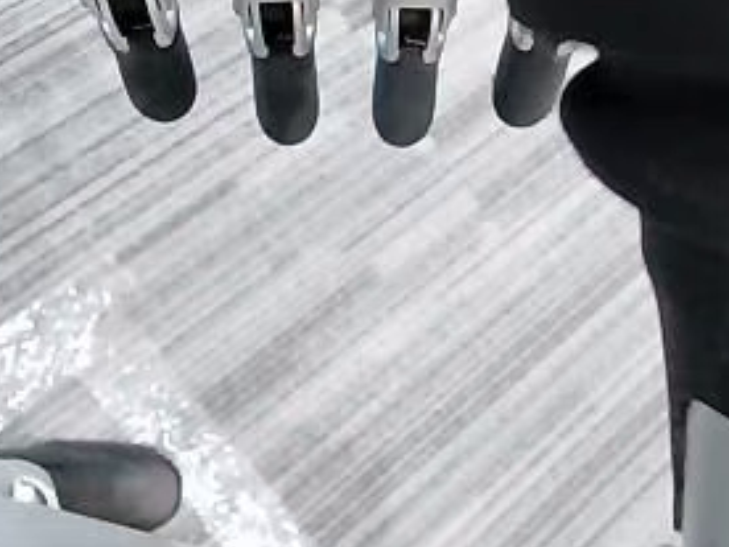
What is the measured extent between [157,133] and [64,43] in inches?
3.36

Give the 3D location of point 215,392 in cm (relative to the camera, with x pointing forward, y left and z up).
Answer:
(56.3, 10.6, -8.5)

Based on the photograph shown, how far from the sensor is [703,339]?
7.2 centimetres

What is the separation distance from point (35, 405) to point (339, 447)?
0.700 ft

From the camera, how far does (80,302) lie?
0.545m

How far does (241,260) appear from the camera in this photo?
58.4cm

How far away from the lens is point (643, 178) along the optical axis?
6.6 cm

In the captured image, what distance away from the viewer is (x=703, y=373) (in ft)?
0.243

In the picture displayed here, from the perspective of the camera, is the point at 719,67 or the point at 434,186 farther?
the point at 434,186

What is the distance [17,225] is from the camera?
0.541 meters

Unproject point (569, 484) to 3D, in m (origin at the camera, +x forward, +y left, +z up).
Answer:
(0.643, -0.168, -0.174)

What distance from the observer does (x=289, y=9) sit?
0.168 meters

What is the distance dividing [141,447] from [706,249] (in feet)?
1.723

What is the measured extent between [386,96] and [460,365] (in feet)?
1.494

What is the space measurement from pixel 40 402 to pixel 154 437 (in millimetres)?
78

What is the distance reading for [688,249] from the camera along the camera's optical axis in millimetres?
67

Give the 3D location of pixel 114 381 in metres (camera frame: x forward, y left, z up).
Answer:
(0.544, 0.172, -0.075)

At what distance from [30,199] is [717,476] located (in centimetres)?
54.0

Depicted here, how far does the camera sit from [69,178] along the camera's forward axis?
556mm
